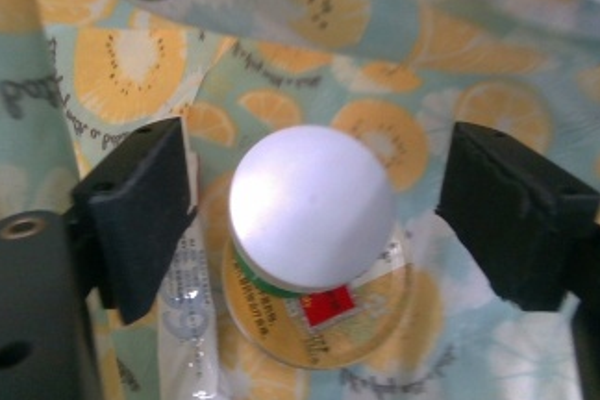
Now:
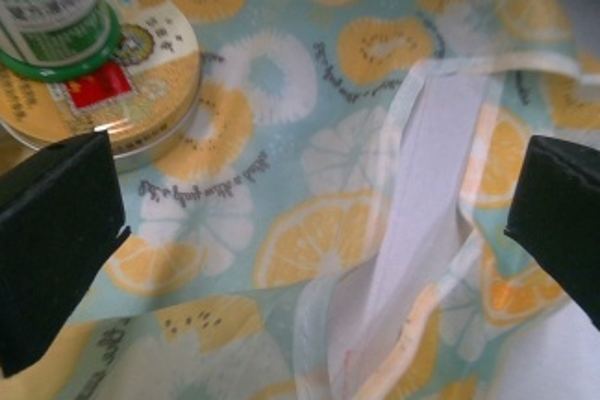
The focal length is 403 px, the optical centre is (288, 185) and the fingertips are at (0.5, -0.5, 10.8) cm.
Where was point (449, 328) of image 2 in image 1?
out of view
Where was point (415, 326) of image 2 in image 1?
out of view
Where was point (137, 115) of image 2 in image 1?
[363, 335]
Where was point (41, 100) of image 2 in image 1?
[279, 316]
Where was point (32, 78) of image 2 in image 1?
[271, 293]
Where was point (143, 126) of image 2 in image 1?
[366, 344]
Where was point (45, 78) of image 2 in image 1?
[283, 295]
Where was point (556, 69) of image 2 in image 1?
out of view
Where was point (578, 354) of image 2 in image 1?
out of view
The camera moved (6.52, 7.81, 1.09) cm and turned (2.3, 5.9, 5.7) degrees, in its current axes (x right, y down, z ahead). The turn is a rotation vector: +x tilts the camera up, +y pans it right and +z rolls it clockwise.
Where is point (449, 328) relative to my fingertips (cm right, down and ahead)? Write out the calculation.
Match in image 1: out of view, so can't triangulate
Depth by eye ≈ 14.0 cm
Right of the camera = (x − centre x) × depth / focal length = (449 − 288) × 14.0 / 403 = 5.6 cm
Down from the camera = (y − centre y) × depth / focal length = (328 − 185) × 14.0 / 403 = 5.0 cm
Offset = (right, down, depth) − fingertips = (5.6, 5.0, 14.0) − (0.5, -0.5, 10.8) = (5.1, 5.5, 3.2) cm
Would the fingertips close on that exact spot? no
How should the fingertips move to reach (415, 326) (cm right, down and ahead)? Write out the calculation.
Match in image 1: out of view, so can't triangulate
Depth by eye ≈ 13.9 cm
Right of the camera = (x − centre x) × depth / focal length = (415 − 288) × 13.9 / 403 = 4.4 cm
Down from the camera = (y − centre y) × depth / focal length = (326 − 185) × 13.9 / 403 = 4.9 cm
Offset = (right, down, depth) − fingertips = (4.4, 4.9, 13.9) − (0.5, -0.5, 10.8) = (3.9, 5.4, 3.1) cm
Would the fingertips close on that exact spot? no
